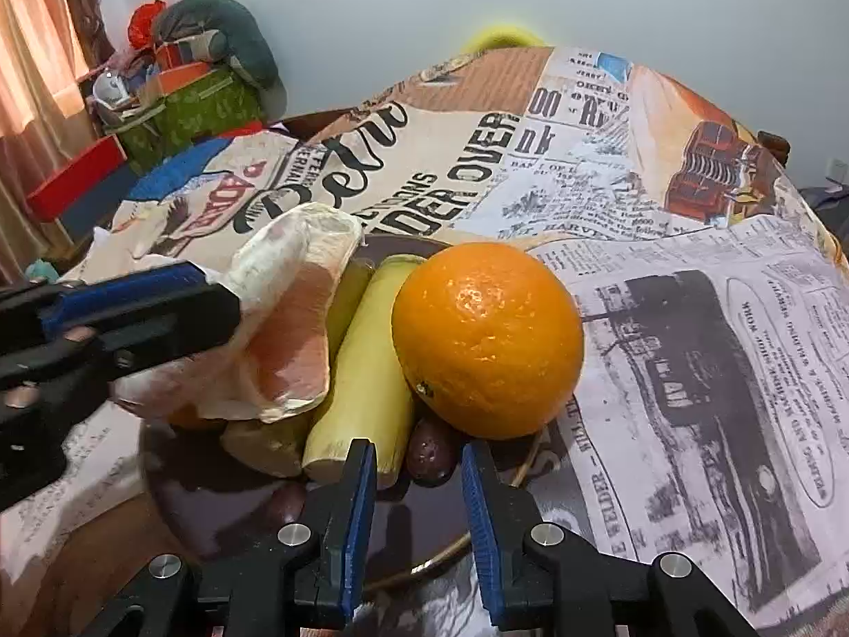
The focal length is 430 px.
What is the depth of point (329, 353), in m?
0.164
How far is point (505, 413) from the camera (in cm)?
12.4
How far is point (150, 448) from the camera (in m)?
0.176
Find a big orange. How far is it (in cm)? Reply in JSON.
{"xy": [486, 327], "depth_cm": 11.7}
